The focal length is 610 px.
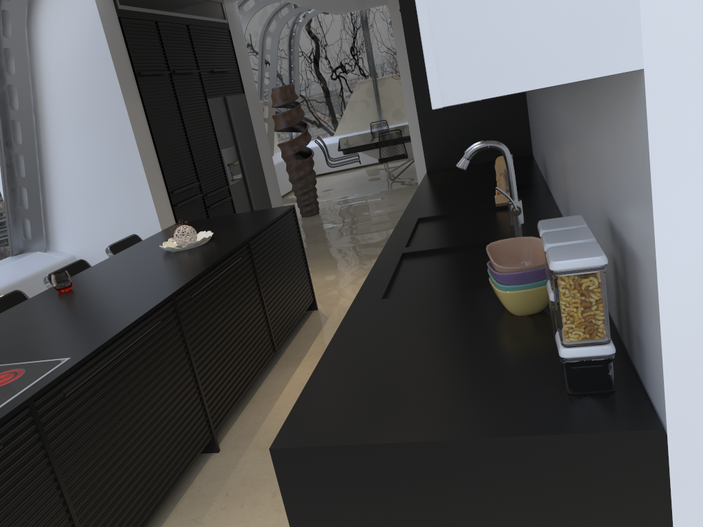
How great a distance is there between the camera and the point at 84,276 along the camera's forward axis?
356 cm

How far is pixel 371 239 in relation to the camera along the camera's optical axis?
666 centimetres

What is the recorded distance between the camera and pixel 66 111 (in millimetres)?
5265

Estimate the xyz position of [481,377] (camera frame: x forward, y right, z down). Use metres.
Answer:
(1.49, 0.32, 0.28)

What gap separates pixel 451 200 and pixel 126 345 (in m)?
2.00

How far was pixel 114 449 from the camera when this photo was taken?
2.31 m

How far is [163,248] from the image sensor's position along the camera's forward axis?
3740 millimetres

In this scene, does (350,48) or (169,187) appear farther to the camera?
(350,48)

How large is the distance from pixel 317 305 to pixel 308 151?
14.1ft

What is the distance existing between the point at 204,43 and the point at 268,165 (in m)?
1.79

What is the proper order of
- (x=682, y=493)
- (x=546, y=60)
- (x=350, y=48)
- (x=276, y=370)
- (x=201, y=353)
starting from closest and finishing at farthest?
(x=546, y=60), (x=682, y=493), (x=201, y=353), (x=276, y=370), (x=350, y=48)

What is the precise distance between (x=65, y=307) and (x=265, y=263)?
4.22ft

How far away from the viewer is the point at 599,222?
5.49 feet

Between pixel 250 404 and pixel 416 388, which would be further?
pixel 250 404

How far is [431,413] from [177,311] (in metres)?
1.77

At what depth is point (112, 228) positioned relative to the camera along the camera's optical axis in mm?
5524

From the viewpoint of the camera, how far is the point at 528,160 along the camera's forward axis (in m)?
4.41

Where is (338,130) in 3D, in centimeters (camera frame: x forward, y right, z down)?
(1309, -29, -286)

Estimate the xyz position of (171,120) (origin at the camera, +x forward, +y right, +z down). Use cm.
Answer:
(578, -170, -136)

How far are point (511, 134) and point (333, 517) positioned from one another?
380cm

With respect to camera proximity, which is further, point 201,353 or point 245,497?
point 201,353

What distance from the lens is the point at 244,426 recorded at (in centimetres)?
324

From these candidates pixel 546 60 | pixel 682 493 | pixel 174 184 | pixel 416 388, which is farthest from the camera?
pixel 174 184
